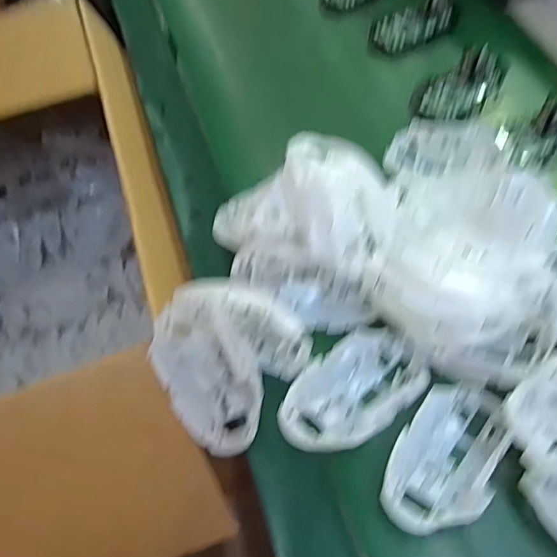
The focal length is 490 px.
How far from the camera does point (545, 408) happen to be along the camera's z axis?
292mm

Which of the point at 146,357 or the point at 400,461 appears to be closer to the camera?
the point at 400,461

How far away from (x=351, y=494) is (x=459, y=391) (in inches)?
4.26

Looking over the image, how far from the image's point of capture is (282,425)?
0.331m

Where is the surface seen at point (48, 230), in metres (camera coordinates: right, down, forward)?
(-0.307, -0.053, 0.756)

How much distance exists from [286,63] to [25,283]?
45.7cm

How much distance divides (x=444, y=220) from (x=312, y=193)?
95 millimetres

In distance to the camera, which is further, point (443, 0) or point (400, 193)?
point (443, 0)

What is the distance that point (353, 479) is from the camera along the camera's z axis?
333 millimetres

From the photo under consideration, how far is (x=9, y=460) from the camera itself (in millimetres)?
384

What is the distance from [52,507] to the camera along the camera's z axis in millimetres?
398

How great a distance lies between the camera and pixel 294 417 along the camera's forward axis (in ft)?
1.100

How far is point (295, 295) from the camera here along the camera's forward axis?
0.412 m

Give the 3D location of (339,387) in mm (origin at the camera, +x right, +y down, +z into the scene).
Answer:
(48, 85, 364)

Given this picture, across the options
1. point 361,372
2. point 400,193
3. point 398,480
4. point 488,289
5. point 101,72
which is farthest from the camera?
point 101,72

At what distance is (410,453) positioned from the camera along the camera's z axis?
12.28 inches

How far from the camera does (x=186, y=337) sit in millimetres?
389

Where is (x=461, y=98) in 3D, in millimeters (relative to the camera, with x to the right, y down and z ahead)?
(196, -182, 537)

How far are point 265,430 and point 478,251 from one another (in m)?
0.196

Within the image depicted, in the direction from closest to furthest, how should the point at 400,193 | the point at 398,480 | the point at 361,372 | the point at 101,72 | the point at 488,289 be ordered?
1. the point at 398,480
2. the point at 488,289
3. the point at 361,372
4. the point at 400,193
5. the point at 101,72

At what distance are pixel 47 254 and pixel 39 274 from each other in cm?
3.3

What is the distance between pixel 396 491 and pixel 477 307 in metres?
0.139

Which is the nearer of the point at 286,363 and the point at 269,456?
the point at 269,456
